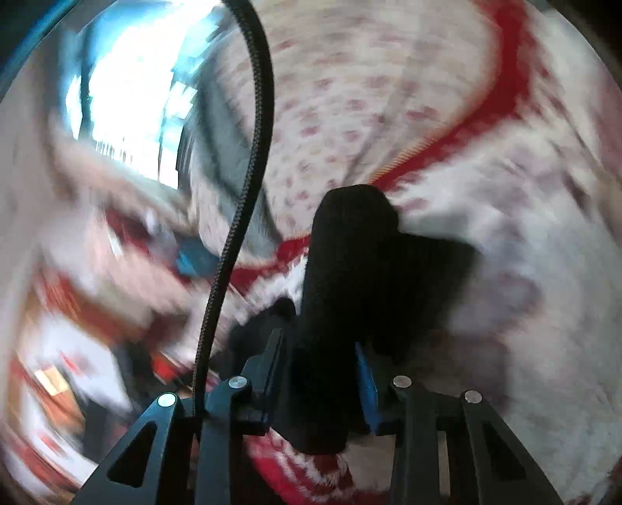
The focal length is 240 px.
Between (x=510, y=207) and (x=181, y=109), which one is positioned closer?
(x=510, y=207)

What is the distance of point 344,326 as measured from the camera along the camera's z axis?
0.359 ft

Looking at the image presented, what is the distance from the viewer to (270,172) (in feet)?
1.92

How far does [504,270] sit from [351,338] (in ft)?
0.32

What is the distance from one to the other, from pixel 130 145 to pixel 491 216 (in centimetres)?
200.2

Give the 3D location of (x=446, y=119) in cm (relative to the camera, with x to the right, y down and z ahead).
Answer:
(20.6, -24.1, 26.8)

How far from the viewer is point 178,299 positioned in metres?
1.70

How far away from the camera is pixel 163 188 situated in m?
1.10

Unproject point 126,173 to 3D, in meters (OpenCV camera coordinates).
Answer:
(-1.093, -0.602, 1.002)

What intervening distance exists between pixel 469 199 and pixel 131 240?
1680 mm

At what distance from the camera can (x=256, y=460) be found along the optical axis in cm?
23.9

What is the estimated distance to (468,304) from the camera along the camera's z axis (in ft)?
0.39

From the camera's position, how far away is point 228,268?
0.06 meters

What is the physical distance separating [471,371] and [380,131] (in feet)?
1.26

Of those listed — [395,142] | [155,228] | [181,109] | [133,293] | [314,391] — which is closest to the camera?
[314,391]

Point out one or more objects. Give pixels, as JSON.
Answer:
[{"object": "pants", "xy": [350, 264]}, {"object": "black cable", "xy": [258, 155]}]

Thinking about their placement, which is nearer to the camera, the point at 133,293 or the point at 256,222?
the point at 256,222

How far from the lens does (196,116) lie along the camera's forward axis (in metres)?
0.53
